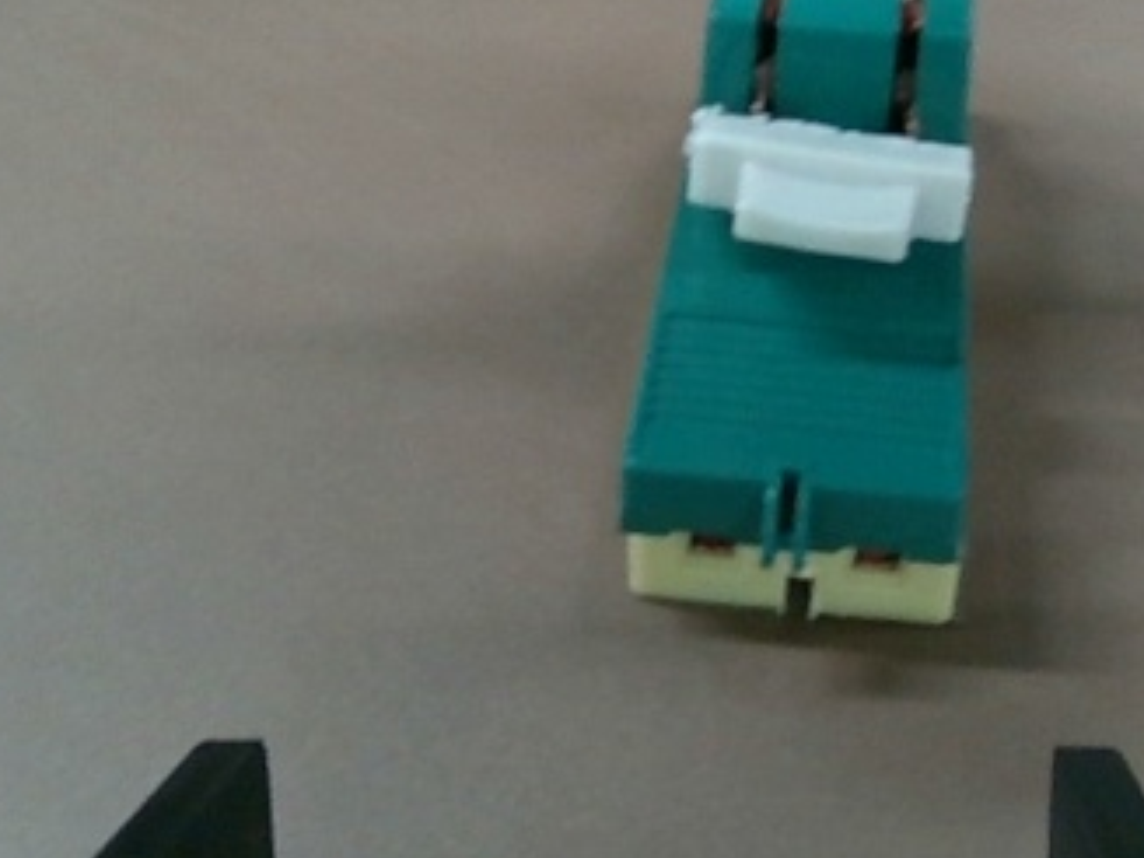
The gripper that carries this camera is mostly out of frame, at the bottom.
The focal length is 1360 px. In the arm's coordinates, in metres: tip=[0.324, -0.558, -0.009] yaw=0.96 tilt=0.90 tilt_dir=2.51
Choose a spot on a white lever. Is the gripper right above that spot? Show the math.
White lever: at (830, 187)
Going straight down, the gripper lands at: (660, 826)
Gap right in the image ≈ 0.020 m
Gap up in the image ≈ 0.063 m
Image right, in the arm's axes = (cos(yaw), sin(yaw)) = (cos(0.96), sin(0.96)) = (0.574, 0.819)
Image up, in the arm's axes = (-sin(yaw), cos(yaw)) = (-0.819, 0.574)
Move = gap right · image right + gap up · image up = 0.020 · (0.574, 0.819) + 0.063 · (-0.819, 0.574) = (-0.040, 0.053) m
Goal = tip + move = (0.324, -0.558) + (-0.040, 0.053) = (0.284, -0.505) m
Length of the move = √((-0.040)² + 0.053²) = 0.066 m
Lined up (within 0.02 m)? 0.066 ≥ 0.02, so no
